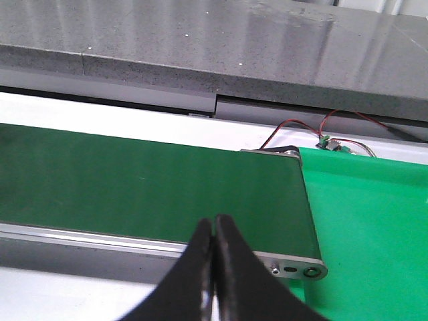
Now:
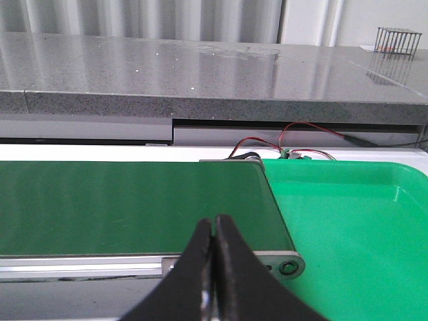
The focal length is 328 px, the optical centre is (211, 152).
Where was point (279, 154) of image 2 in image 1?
[318, 140]
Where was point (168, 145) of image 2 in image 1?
[210, 117]
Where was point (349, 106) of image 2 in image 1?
[399, 100]
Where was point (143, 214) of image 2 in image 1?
[187, 201]
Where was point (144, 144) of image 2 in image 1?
[187, 114]
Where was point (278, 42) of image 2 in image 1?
[336, 4]
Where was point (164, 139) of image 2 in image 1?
[207, 111]
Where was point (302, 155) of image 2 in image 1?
[341, 144]
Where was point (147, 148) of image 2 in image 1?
[190, 119]
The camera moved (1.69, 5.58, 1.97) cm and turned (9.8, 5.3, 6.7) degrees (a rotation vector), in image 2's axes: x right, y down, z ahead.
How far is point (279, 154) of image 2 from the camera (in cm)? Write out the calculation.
In image 1: (318, 140)
Lens distortion: small
Corrected for the turn = (318, 140) rotated by (-9.8, -5.3, -6.7) degrees = (287, 185)
Disparity in y = 185 - 154 = 31 px
Pixels from centre = 185 - 152 = 33 px
Depth = (focal length * move down - pixels from centre * move ahead) / disparity = (328 * 5.58 - 33 * 1.97) / 31 = (1830.24 - 65.01) / 31 = 1765.23 / 31 = 56.9 cm
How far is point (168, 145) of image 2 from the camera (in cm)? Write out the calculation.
In image 1: (210, 117)
Lens distortion: small
Corrected for the turn = (210, 117) rotated by (-9.8, -5.3, -6.7) degrees = (179, 175)
Disparity in y = 175 - 145 = 30 px
Pixels from centre = 175 - 152 = 23 px
Depth = (focal length * move down - pixels from centre * move ahead) / disparity = (328 * 5.58 - 23 * 1.97) / 30 = (1830.24 - 45.31) / 30 = 1784.93 / 30 = 59.5 cm
